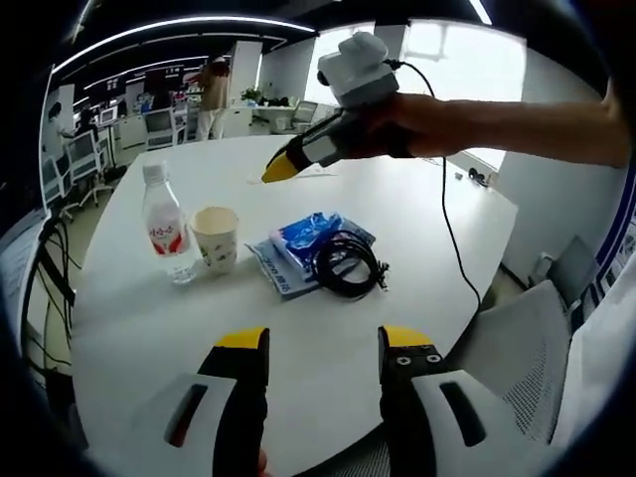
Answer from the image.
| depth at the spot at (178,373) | 0.154 m |
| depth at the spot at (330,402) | 0.171 m |
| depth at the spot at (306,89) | 3.939 m |
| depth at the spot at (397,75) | 2.219 m |
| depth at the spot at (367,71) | 0.148 m |
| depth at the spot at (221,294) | 0.255 m |
